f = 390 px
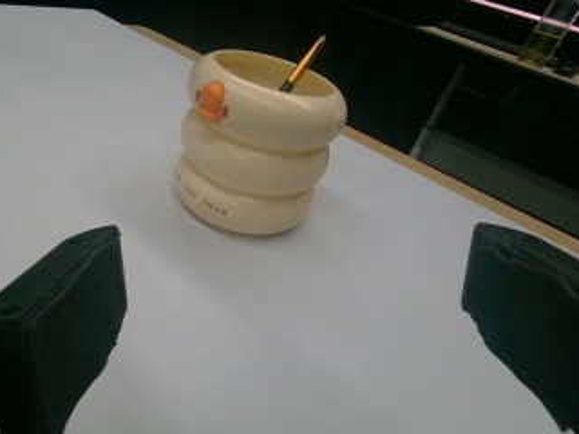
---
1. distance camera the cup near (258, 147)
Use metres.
0.23 m
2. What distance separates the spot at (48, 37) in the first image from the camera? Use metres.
0.46 m
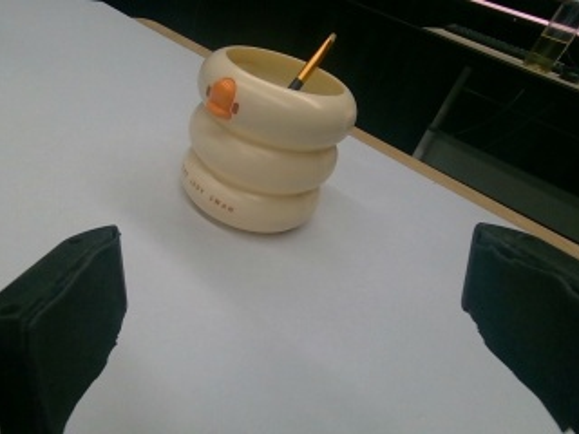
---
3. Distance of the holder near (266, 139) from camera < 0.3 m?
yes
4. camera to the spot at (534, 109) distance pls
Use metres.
1.54 m
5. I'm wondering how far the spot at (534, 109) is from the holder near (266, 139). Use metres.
1.65 m
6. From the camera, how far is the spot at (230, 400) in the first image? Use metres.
0.17 m
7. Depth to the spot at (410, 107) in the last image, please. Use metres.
1.67 m
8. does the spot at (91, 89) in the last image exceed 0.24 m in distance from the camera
yes
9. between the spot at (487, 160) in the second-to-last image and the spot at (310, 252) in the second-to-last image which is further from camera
the spot at (487, 160) in the second-to-last image
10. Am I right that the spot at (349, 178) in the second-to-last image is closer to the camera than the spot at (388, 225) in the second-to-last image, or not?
no
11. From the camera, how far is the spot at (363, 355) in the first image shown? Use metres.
0.22 m
